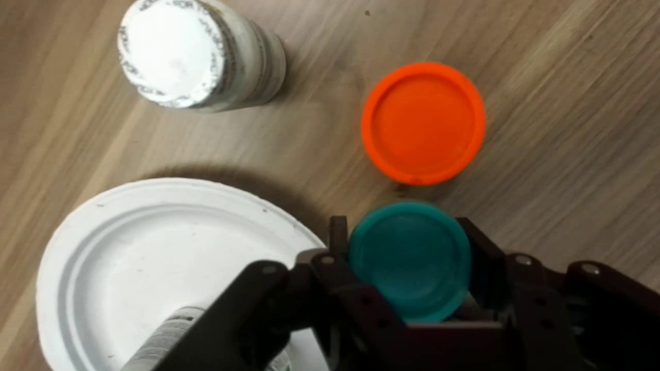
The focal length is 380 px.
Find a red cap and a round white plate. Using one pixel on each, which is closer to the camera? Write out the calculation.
Red cap: at (423, 115), depth ≈ 16.1 cm
Round white plate: at (154, 245), depth ≈ 24.7 cm
Comparison: 16.1 < 24.7
Closer: red cap
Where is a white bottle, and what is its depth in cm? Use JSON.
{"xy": [202, 60], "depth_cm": 13.2}
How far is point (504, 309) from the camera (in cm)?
10.7
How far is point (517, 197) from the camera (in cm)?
21.5
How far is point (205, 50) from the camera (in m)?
0.13
